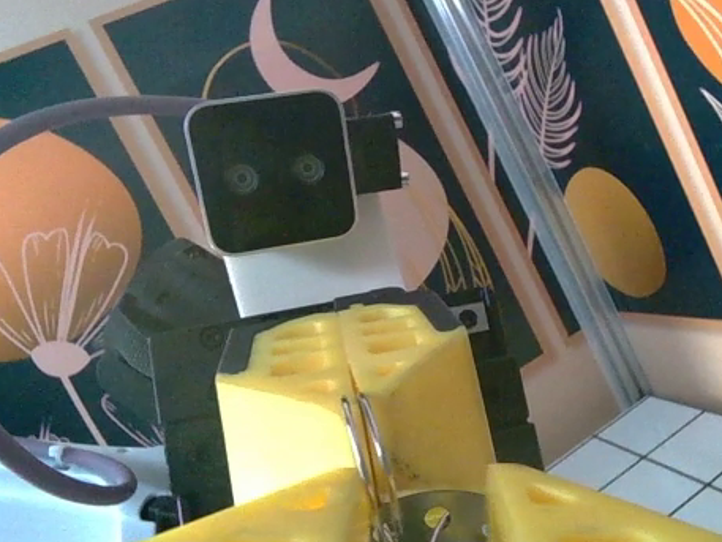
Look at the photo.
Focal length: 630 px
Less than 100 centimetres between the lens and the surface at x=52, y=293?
Yes

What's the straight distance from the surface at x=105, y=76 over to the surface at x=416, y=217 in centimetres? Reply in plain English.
distance from the surface at x=105, y=76 to the surface at x=416, y=217 is roughly 40.0 centimetres

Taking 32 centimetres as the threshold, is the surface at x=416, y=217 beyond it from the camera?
Yes

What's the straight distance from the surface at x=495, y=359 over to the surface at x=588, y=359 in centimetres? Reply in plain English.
The 3D distance between the surface at x=495, y=359 and the surface at x=588, y=359 comes to 73.8 centimetres.

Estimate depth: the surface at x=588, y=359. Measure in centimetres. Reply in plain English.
The camera is separated from the surface at x=588, y=359 by 85.8 centimetres.

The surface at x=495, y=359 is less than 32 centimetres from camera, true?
Yes

